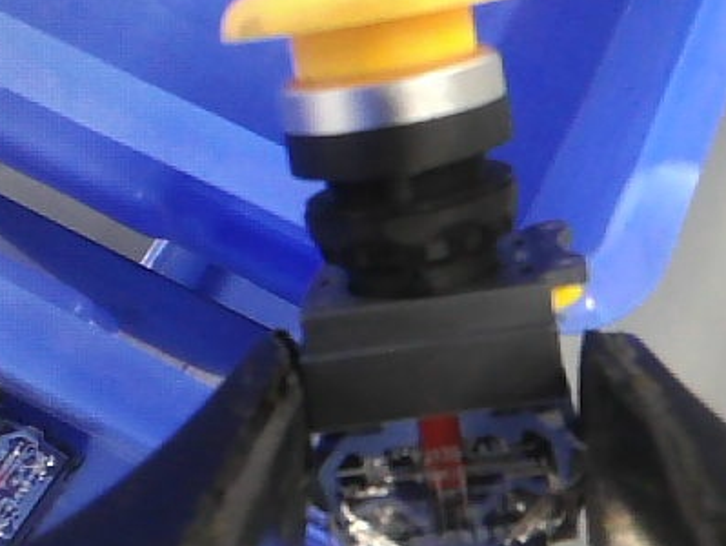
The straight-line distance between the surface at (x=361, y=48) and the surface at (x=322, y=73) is six millimetres.
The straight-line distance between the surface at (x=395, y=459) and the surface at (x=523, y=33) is two hundred ninety-seven millimetres.
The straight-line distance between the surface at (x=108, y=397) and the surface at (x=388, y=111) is ninety-two millimetres.
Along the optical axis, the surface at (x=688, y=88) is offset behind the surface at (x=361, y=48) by one hundred millimetres.
